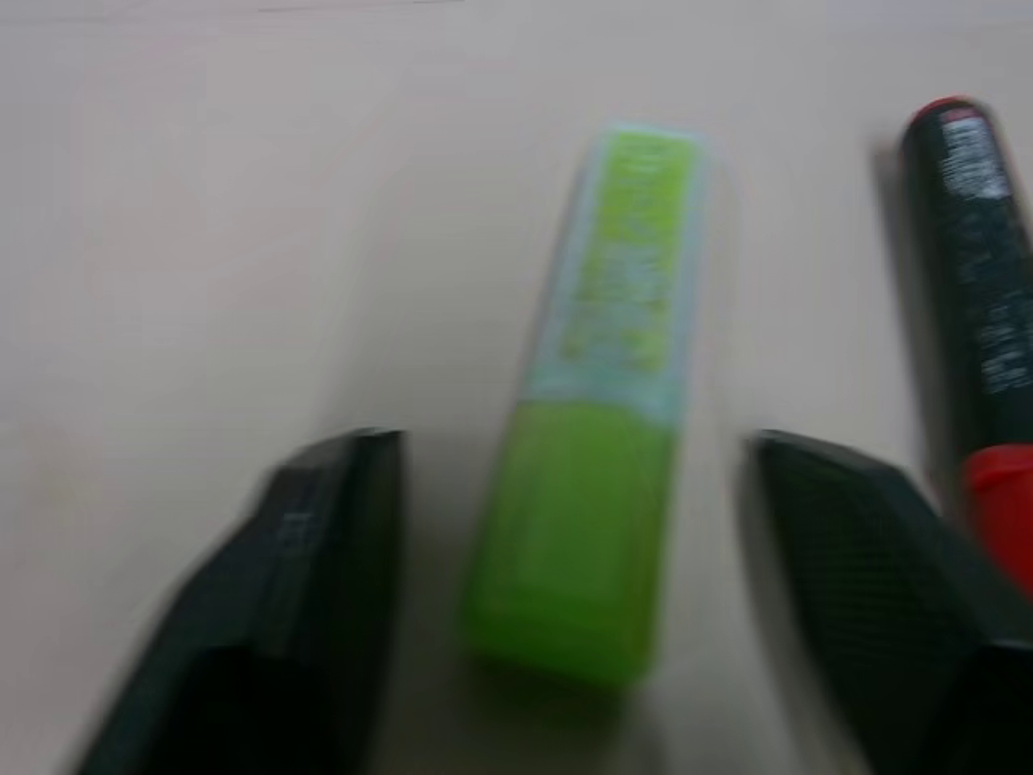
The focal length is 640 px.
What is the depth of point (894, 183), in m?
0.143
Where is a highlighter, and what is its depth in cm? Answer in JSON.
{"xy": [598, 404], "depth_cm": 9.0}
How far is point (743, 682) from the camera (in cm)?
8.3
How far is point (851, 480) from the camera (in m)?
0.074
